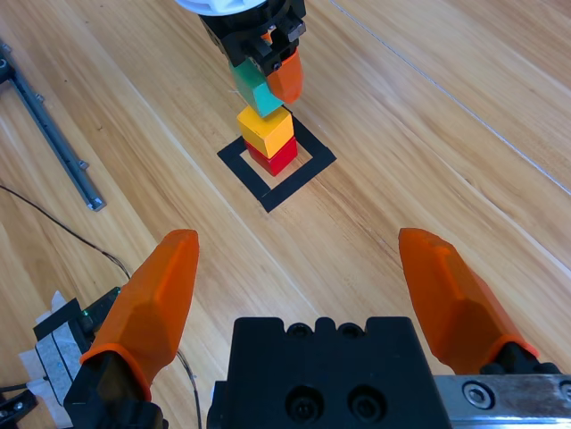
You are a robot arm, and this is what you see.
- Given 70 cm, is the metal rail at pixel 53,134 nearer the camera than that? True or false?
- true
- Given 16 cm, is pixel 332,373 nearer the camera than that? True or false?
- true
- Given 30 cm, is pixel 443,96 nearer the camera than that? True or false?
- false
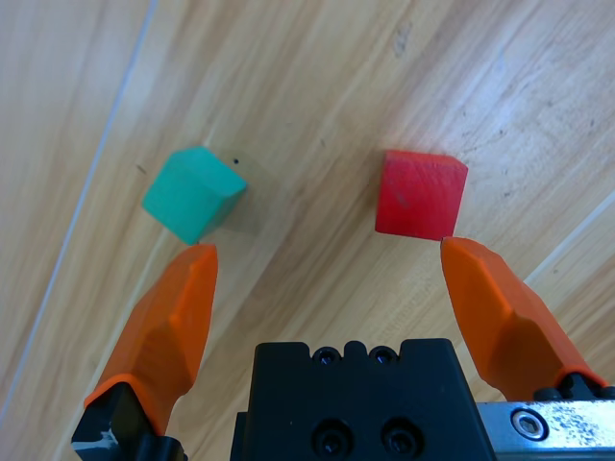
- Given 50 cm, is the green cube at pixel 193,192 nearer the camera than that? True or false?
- true
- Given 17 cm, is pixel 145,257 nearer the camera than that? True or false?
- false
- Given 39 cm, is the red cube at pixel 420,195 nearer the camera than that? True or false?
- true
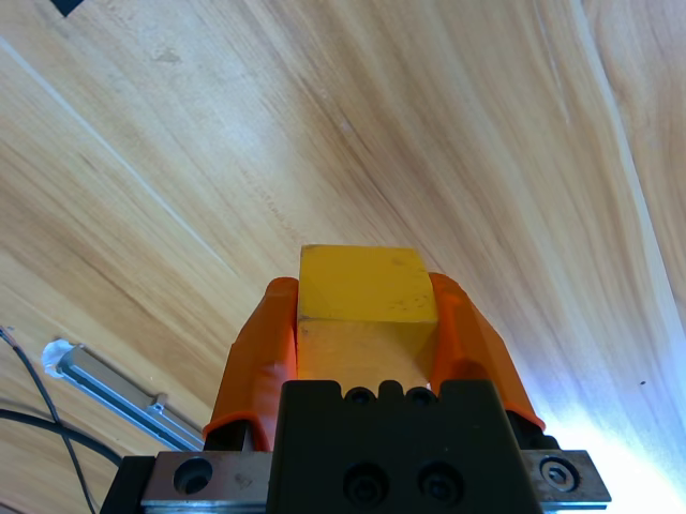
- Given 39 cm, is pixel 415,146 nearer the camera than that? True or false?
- true
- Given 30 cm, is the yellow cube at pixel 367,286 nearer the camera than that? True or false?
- true
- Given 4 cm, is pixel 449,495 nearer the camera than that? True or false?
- false
